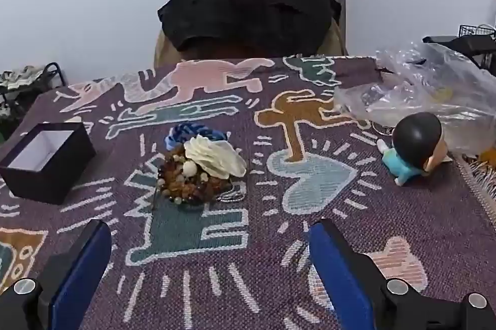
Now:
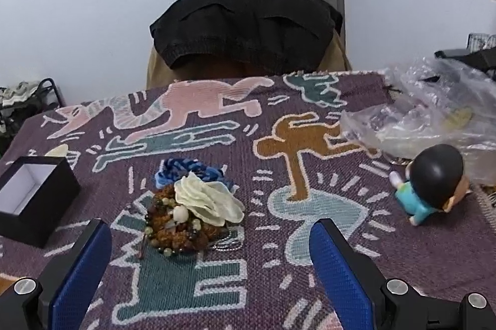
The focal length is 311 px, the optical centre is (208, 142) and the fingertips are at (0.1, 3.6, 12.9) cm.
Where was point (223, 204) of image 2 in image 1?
[227, 161]
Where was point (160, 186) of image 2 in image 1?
[170, 147]
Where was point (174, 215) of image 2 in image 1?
[183, 169]
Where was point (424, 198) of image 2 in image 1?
[407, 159]
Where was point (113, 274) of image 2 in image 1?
[127, 223]
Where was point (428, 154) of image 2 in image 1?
[410, 120]
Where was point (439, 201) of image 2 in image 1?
[420, 161]
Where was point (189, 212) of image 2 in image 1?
[197, 167]
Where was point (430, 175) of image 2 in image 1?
[412, 139]
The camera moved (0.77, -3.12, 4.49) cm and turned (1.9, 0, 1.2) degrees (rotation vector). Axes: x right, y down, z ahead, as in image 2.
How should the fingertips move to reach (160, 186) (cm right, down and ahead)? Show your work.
Same point in image 1: (170, 147)
Lens distortion: small
With the camera's turn undone = (170, 147) rotated by (-1.9, 0, -1.2) degrees = (170, 158)
Disparity in y = 158 - 186 = -28 px
Pixels from centre = 158 - 142 = 16 px
Depth = (focal length × move down - pixels from centre × move ahead) / disparity = (311 × (-3.12) - 16 × 4.49) / (-28) = (-970.32 - 71.84) / (-28) = -1042.16 / (-28) = 37.2 cm
Right of the camera ≈ -5.9 cm
Down from the camera ≈ 5.3 cm
Offset = (right, down, depth) - fingertips = (-5.9, 5.3, 37.2) - (0.1, 3.6, 12.9) = (-6.0, 1.7, 24.3) cm
Is that point where the fingertips would close? no
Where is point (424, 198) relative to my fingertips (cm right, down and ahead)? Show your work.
Same point in image 1: (407, 159)
Lens distortion: too large to triangulate
Depth ≈ 24.4 cm
Right of the camera ≈ 20.9 cm
Down from the camera ≈ 5.4 cm
Offset = (right, down, depth) - fingertips = (20.9, 5.4, 24.4) - (0.1, 3.6, 12.9) = (20.8, 1.8, 11.5) cm
Is that point where the fingertips would close? no
